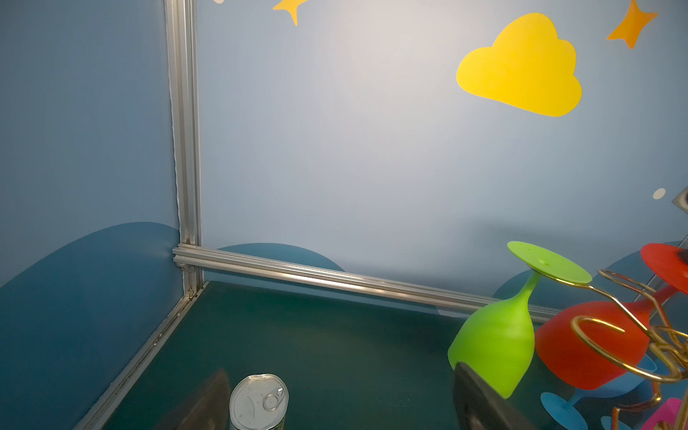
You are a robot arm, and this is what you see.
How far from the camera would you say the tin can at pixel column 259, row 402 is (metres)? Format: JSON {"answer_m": 0.315}
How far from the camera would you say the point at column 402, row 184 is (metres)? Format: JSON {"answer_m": 0.516}
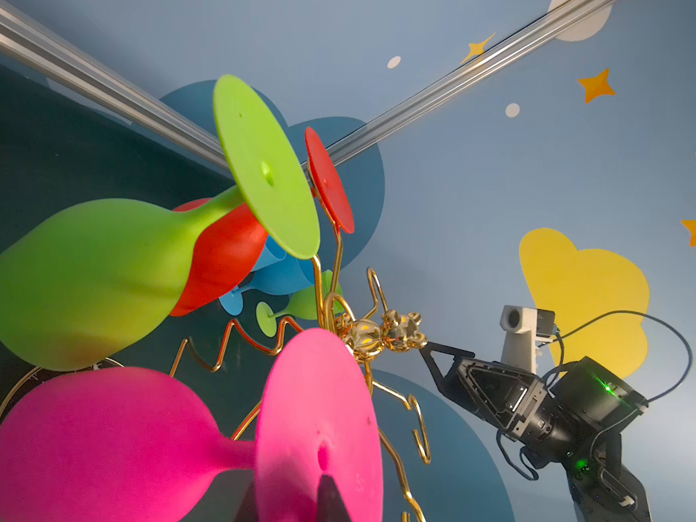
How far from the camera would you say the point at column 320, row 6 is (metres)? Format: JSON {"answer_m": 0.490}
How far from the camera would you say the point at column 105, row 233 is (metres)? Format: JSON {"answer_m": 0.147}
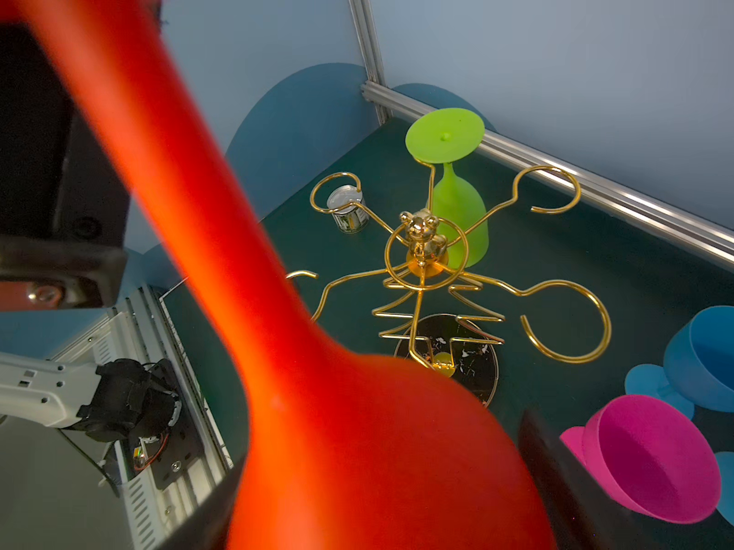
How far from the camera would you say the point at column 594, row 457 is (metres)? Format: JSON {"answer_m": 0.262}
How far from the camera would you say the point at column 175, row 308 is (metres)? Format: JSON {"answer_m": 0.700}
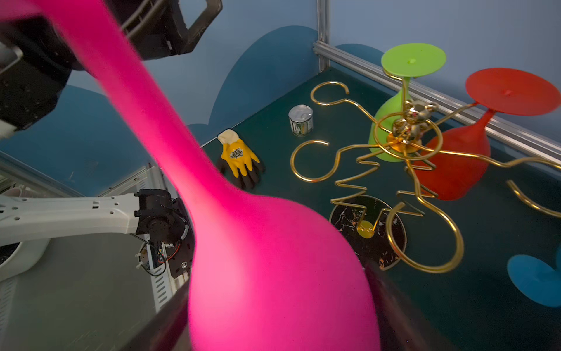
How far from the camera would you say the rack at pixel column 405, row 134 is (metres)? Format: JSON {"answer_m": 0.210}
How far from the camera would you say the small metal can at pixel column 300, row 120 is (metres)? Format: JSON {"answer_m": 0.604}
